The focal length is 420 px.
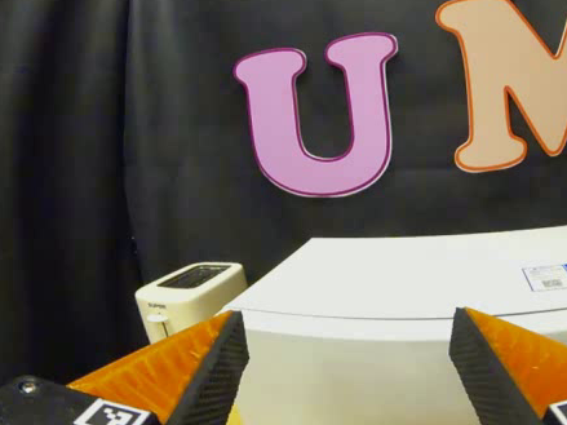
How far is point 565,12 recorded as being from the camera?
45.3 cm

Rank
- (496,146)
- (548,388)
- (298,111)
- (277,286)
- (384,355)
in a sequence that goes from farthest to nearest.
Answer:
(298,111) > (496,146) > (277,286) > (384,355) > (548,388)

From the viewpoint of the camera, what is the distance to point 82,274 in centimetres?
77.4

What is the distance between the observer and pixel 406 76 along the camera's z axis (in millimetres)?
580

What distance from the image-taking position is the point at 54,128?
71.4cm

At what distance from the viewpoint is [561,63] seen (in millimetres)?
475

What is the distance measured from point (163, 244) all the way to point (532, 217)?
0.72m

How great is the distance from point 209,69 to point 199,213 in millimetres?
333

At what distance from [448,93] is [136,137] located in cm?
64.5

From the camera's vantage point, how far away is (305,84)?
0.68 meters

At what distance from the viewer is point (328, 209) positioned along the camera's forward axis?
714 millimetres

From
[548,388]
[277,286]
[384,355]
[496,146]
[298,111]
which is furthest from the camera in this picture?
[298,111]

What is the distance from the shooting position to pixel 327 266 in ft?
1.48

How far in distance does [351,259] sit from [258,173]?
0.37 meters

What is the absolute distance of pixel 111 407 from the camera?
3.17 inches

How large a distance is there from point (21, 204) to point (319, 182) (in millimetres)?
551

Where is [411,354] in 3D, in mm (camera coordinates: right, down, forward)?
(86, 120, 274)

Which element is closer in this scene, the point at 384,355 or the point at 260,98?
the point at 384,355

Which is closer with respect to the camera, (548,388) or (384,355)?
(548,388)

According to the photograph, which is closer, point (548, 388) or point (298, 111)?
point (548, 388)

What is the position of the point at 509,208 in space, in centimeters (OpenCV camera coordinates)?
(34.6, 0.6, 57.3)

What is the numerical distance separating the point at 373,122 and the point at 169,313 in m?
0.47

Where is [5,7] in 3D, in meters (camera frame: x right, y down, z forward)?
(-0.557, -0.394, 0.567)
